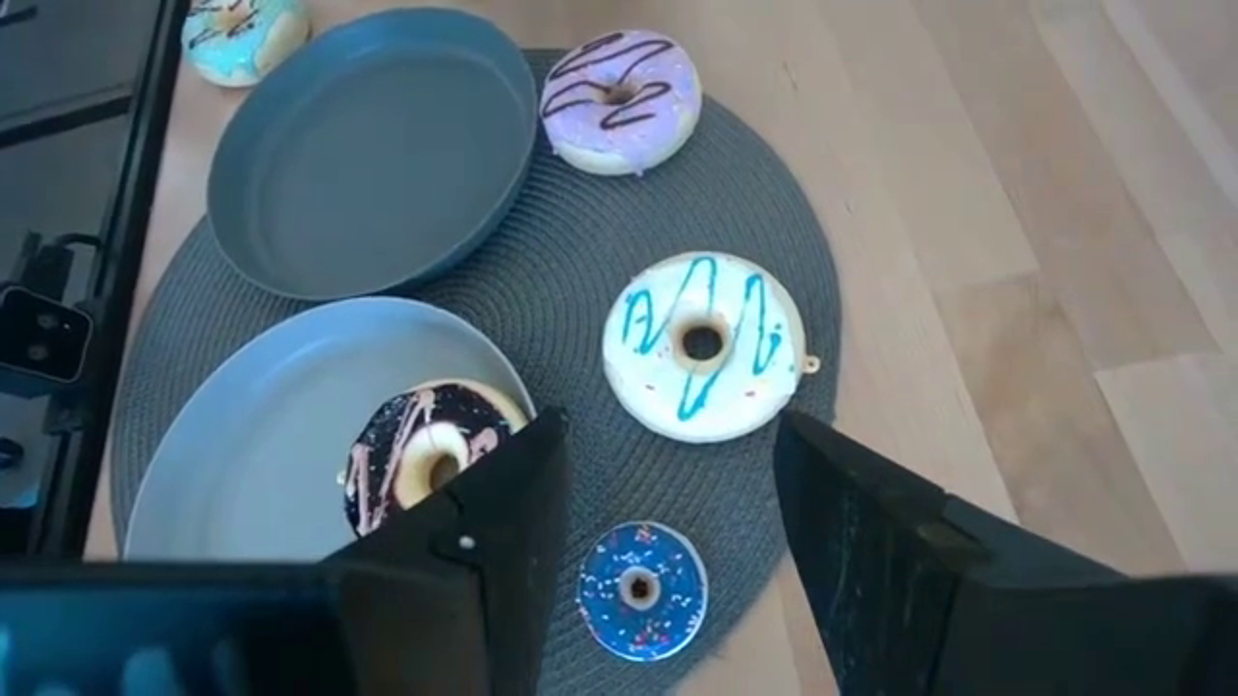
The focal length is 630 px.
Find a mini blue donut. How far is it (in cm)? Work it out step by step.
Position in the image: (643, 590)
Endpoints: (579, 592), (707, 592)
Size in the image = 707 - 579 = 128 px
True size ≈ 4.8 cm
Distance from the camera = focal length × true size / size in the image = 630 × 4.8 / 128 = 23.6 cm
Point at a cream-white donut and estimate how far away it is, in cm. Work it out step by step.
Position in the image: (707, 397)
Endpoints: (616, 391), (792, 303)
Size in the image = √((792 - 616)² + (391 - 303)²) = 197 px
True size ≈ 8.0 cm
Distance from the camera = focal length × true size / size in the image = 630 × 8.0 / 197 = 25.6 cm
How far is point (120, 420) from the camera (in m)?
0.330
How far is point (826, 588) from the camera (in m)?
0.087
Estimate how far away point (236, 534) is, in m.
0.289
